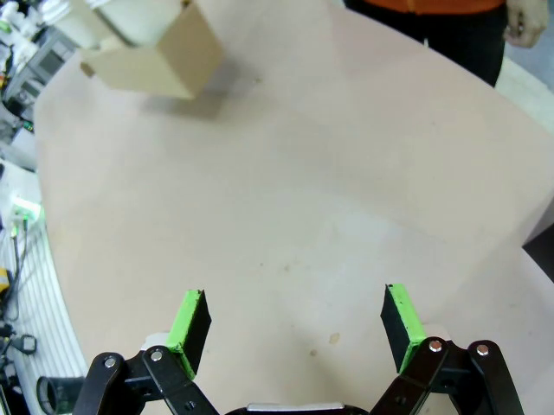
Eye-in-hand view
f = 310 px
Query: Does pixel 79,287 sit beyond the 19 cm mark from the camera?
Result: Yes
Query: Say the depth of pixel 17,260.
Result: I'd estimate 65.3 cm.
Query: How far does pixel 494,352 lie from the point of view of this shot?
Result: 8.0 cm, roughly.
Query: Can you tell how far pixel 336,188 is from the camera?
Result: It's 30.7 cm away.
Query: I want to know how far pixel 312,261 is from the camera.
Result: Roughly 29.0 cm from the viewpoint.
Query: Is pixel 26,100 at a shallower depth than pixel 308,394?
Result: No
